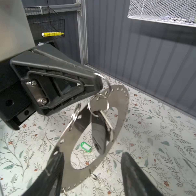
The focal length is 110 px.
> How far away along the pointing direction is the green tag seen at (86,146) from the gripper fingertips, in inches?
9.2 inches
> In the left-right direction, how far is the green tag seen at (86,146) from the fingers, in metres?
0.024 metres to the left
